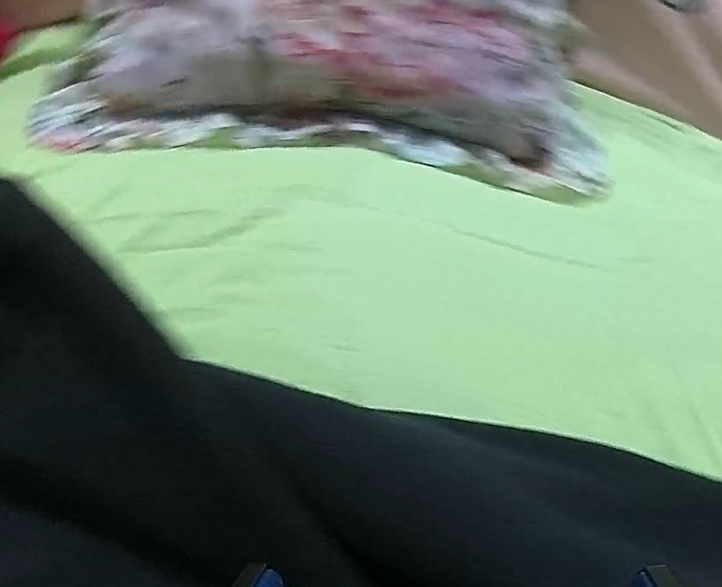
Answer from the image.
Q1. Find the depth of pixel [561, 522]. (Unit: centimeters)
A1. 15.8

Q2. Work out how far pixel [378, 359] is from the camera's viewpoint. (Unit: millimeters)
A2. 252

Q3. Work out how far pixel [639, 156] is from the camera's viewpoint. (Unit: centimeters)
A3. 48.0

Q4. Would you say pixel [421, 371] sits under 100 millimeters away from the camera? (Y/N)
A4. N

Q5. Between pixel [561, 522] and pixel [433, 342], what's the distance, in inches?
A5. 4.8

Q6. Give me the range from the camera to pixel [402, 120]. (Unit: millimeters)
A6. 408

